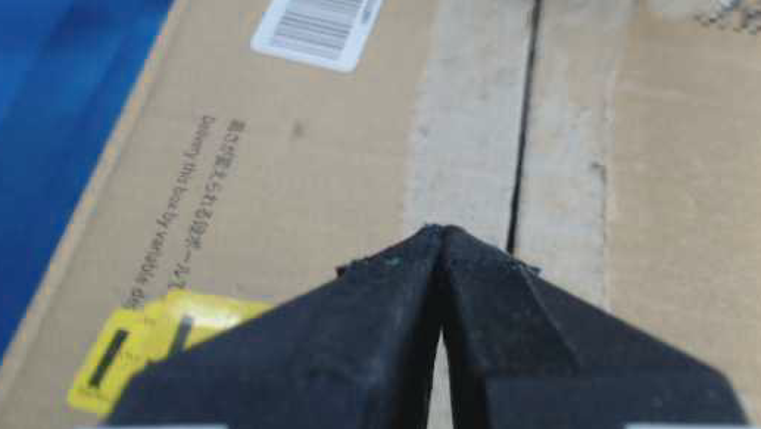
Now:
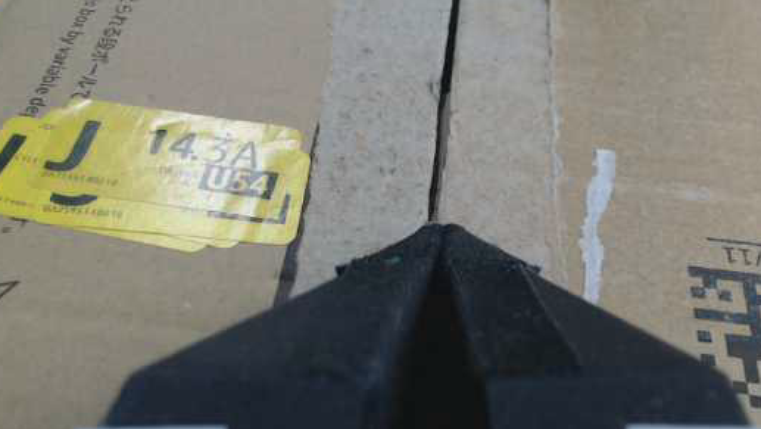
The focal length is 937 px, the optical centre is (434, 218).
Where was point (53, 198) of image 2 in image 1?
hidden
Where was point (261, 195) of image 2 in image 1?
hidden
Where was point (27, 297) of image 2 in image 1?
out of view
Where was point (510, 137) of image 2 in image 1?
hidden
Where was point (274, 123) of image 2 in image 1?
hidden
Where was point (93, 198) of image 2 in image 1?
hidden
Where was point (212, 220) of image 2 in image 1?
out of view
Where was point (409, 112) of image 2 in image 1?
hidden
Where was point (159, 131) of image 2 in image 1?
hidden
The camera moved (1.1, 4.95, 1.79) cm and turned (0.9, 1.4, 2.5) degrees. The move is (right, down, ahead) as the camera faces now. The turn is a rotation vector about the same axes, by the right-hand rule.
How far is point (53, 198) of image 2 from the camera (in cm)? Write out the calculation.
In image 1: hidden, so can't triangulate
Estimated depth ≈ 16.9 cm
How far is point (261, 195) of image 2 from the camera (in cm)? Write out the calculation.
In image 1: hidden, so can't triangulate
Estimated depth ≈ 18.0 cm
